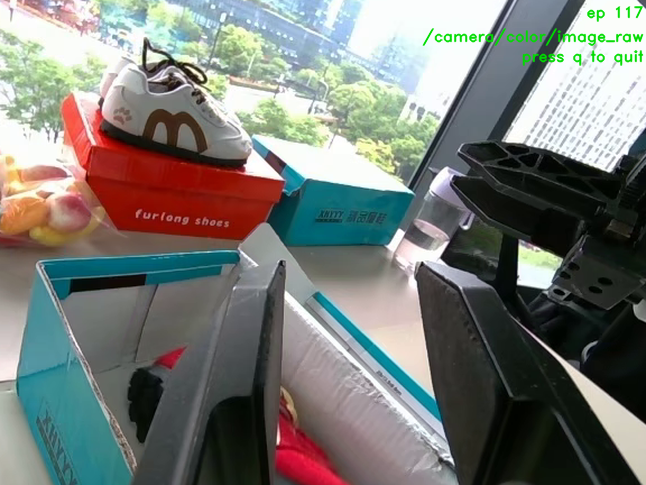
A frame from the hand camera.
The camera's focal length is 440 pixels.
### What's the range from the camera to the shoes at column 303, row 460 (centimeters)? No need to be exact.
Approx. 23 cm

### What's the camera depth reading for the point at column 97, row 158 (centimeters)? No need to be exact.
Approx. 38 cm

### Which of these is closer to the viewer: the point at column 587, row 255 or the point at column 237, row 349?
The point at column 237, row 349

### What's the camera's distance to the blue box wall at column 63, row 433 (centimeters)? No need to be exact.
Approx. 20 cm

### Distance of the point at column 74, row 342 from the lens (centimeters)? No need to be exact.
Approx. 19 cm

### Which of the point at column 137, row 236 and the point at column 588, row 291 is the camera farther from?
The point at column 137, row 236

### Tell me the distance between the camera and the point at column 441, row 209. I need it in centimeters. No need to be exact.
Approx. 64 cm

